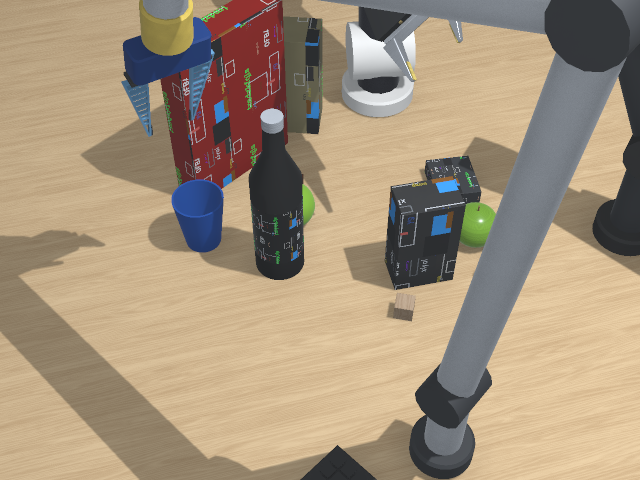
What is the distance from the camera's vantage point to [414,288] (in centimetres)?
138.5

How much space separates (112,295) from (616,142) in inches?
35.51

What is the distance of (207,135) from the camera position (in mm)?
1415

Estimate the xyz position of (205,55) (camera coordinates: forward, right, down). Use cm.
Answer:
(105.6, -13.3, -21.5)

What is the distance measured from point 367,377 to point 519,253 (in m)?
0.505

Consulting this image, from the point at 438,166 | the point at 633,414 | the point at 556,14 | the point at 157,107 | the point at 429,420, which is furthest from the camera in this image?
the point at 157,107

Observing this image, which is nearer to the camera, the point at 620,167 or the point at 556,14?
the point at 556,14

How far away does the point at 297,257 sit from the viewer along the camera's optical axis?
1375 mm

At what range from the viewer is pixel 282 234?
131.6 cm

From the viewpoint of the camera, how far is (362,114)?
1638mm

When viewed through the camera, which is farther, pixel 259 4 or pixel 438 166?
pixel 438 166

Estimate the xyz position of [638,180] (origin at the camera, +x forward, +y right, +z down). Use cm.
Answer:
(133.1, 46.8, -8.7)

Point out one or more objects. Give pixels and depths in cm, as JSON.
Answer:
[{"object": "block", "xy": [404, 307], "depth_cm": 132.7}]

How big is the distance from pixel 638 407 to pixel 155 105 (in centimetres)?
97.3

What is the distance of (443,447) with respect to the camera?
3.771 ft

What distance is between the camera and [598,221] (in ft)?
4.690

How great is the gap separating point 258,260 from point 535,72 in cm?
69.8

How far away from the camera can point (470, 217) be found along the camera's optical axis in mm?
1395
